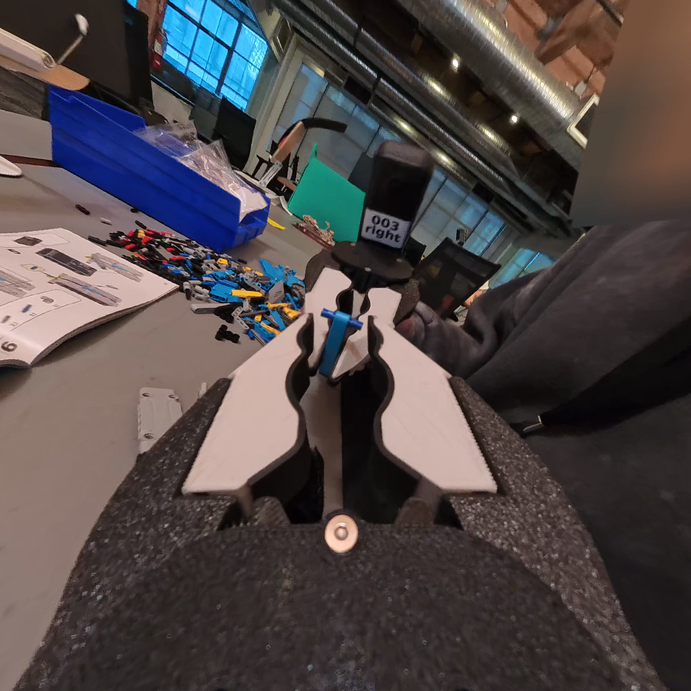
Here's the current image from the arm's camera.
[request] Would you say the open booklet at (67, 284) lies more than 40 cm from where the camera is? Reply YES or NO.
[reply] NO
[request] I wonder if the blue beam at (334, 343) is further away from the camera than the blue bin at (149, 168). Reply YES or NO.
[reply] NO
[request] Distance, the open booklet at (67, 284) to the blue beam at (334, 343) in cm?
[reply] around 25.0 cm
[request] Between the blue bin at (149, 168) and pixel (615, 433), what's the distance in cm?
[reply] around 61.6 cm
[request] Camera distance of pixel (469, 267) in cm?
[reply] around 134.9 cm
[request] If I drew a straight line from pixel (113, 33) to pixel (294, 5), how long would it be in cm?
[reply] around 621.4 cm
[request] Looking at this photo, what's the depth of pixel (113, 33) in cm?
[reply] around 37.8 cm
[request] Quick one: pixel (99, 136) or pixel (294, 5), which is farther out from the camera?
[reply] pixel (294, 5)
